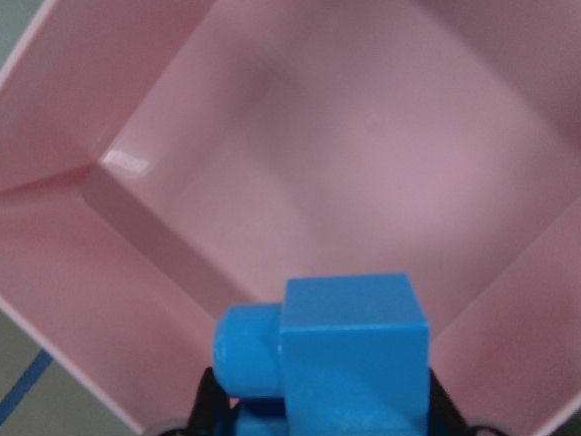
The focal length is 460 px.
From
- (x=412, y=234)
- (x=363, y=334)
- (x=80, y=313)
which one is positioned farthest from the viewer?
(x=412, y=234)

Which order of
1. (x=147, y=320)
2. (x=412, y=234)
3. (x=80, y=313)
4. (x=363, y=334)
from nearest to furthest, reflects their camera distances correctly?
(x=363, y=334) < (x=80, y=313) < (x=147, y=320) < (x=412, y=234)

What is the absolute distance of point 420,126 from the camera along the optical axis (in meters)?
0.258

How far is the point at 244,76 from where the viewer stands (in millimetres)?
265

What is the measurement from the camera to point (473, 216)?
0.262m

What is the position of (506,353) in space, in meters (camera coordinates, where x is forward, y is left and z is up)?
(0.217, -0.101, -0.063)

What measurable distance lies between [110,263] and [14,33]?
15.1 cm

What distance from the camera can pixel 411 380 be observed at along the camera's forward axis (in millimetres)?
119

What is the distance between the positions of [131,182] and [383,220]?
0.152m

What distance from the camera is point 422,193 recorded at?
0.862 ft

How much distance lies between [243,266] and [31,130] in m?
0.133

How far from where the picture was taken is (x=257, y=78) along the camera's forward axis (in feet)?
0.867

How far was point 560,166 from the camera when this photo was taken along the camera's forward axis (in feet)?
0.830

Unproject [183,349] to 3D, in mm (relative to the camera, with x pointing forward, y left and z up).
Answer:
(247, 57, -70)

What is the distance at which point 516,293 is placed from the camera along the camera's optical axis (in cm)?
24.4

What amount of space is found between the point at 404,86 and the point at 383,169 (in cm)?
4.7

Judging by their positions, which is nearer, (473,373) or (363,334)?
(363,334)

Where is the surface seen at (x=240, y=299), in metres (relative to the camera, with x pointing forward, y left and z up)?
(0.284, 0.030, -0.050)

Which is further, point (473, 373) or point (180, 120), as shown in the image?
point (180, 120)

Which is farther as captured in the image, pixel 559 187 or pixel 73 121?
pixel 559 187

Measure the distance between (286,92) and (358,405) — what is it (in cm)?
18.7

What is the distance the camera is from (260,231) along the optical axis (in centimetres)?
27.6

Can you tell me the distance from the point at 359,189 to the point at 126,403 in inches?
6.30
